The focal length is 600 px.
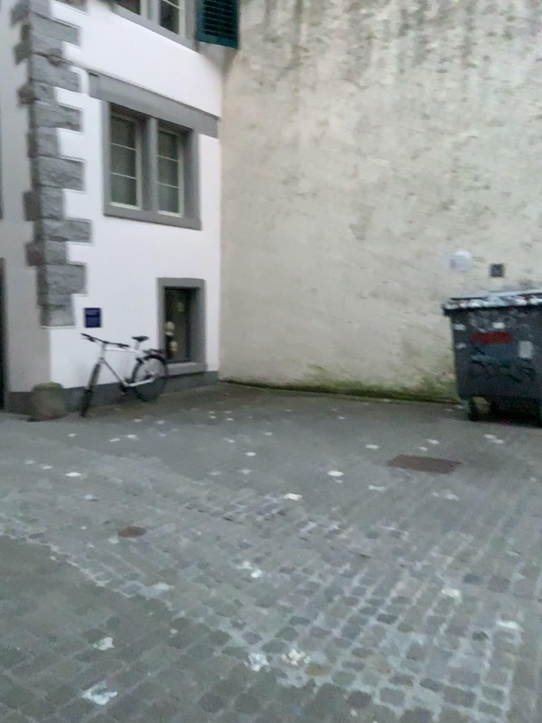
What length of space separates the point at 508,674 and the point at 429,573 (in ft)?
2.78

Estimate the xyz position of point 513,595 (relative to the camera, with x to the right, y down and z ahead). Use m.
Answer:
(1.15, 1.14, 2.84)

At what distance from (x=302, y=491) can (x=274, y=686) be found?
91.5 inches

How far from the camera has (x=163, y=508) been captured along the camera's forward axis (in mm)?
4145

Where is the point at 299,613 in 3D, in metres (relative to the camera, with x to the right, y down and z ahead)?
(0.13, 1.15, 2.67)

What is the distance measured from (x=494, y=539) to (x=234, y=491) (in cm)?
187

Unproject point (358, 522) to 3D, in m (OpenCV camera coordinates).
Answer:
(0.56, 1.06, 3.79)

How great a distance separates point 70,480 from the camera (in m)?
4.88

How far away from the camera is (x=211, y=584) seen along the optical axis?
295 cm

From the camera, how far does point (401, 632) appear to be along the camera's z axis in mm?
2512

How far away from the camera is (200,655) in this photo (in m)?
2.32

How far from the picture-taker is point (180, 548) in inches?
135

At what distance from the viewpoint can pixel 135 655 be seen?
2316mm

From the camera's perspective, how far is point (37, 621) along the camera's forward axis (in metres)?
2.57

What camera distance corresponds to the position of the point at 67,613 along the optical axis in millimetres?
2650
